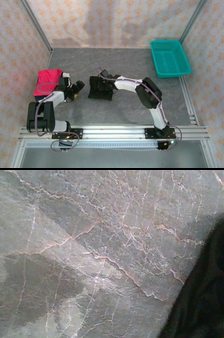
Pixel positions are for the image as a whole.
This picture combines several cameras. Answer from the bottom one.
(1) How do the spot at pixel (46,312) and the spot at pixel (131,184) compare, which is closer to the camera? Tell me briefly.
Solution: The spot at pixel (46,312), by the look of it.
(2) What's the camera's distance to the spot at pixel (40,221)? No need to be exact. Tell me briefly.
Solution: Close to 9 centimetres.
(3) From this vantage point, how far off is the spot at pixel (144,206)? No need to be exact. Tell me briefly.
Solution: The depth is 13 centimetres.
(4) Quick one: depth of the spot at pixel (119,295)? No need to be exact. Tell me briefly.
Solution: Approximately 13 centimetres.
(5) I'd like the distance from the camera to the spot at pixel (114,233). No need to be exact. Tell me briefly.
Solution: About 12 centimetres from the camera.
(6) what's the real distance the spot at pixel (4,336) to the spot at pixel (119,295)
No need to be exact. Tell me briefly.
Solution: About 6 centimetres apart.
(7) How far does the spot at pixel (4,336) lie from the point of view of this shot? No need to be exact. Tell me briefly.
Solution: I'd estimate 9 centimetres.
